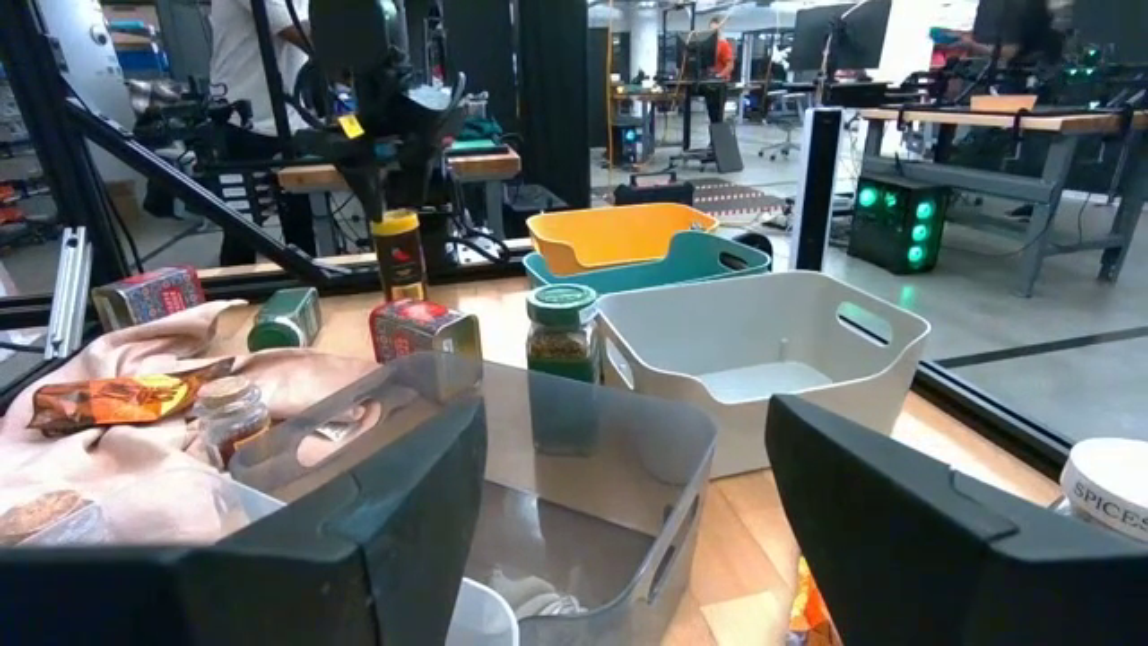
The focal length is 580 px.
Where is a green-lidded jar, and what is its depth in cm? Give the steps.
Pixel: (564, 347)
Edges: (564, 284), (564, 454)
Apparent span = 454 - 284 = 170 px
True span ≈ 10.7 cm
Distance from the camera = focal length * true span / apparent span = 580 * 10.7 / 170 = 36.5 cm
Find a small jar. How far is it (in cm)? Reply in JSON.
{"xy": [234, 411], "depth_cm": 37.1}
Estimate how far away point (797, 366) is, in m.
0.501
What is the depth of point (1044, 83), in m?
2.816
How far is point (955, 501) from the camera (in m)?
0.064
